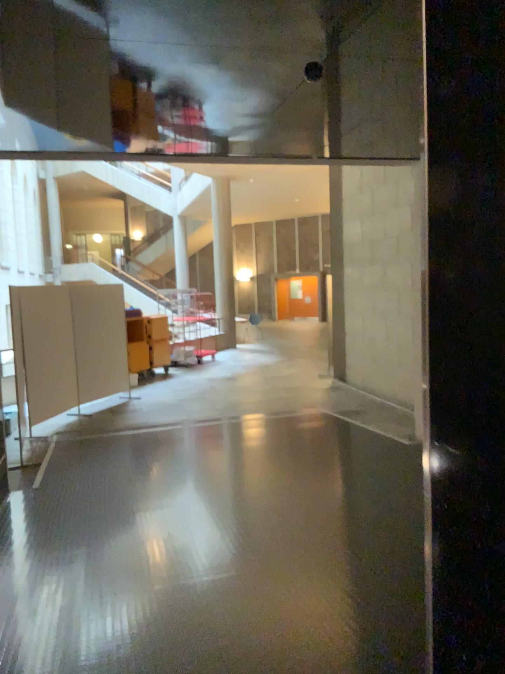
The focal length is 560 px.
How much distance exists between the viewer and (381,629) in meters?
2.40

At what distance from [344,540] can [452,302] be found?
2657 millimetres

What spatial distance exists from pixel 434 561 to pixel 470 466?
0.83 feet

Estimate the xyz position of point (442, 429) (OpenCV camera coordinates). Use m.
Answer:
(0.35, 0.18, 1.06)

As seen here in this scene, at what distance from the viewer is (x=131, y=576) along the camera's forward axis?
300cm

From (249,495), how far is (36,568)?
1.53m

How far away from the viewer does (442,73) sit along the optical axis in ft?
3.34

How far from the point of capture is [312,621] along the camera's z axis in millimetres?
2490

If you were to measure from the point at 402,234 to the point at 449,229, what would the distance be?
0.17 m

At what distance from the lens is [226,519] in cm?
376

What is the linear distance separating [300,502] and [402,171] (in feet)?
10.5

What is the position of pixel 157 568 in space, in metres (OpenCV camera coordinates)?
(-0.52, 1.28, 3.09)

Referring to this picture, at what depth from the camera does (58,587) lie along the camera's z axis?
2.93m

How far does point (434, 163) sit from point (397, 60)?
25cm

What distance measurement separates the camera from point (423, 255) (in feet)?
3.63

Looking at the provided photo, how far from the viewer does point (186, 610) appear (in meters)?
2.64

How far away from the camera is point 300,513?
150 inches

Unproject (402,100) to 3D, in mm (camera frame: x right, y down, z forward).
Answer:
(299, -471, 1134)
